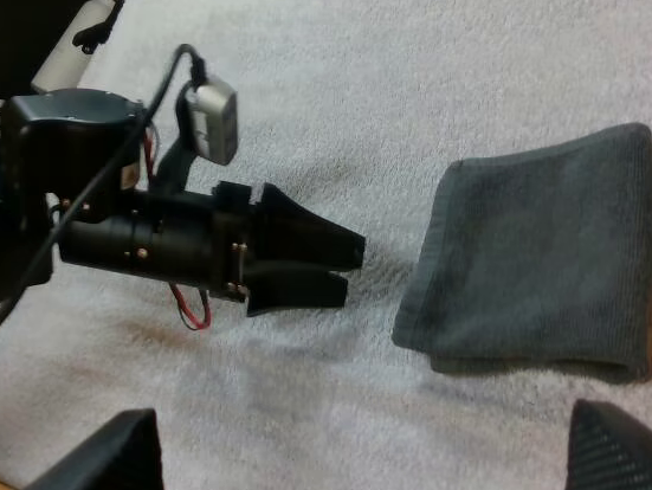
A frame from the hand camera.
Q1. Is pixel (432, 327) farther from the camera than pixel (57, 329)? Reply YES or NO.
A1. NO.

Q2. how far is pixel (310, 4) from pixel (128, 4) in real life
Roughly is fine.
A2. 29 cm.

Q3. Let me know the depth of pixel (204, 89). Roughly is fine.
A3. 43 cm.

